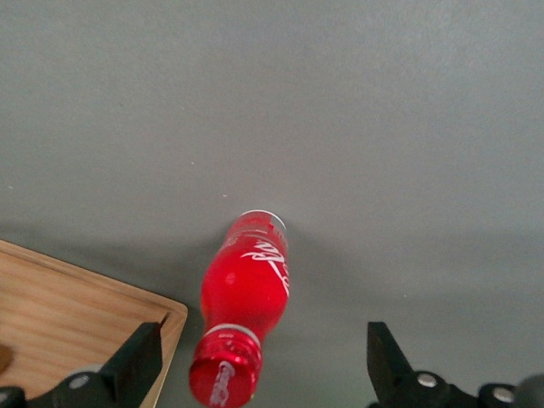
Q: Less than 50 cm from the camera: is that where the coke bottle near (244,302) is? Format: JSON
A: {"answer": true}
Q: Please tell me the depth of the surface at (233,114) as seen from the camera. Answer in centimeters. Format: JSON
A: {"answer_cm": 29.5}
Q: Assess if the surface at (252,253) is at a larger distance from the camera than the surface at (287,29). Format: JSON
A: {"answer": false}
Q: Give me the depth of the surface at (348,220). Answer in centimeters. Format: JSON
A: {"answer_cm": 31.6}
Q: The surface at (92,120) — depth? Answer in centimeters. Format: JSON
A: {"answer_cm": 29.8}
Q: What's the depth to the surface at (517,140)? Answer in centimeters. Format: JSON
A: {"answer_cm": 29.7}
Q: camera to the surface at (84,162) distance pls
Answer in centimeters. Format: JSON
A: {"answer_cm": 30.6}
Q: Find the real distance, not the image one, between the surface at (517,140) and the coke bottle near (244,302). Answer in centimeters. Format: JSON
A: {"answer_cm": 27.6}
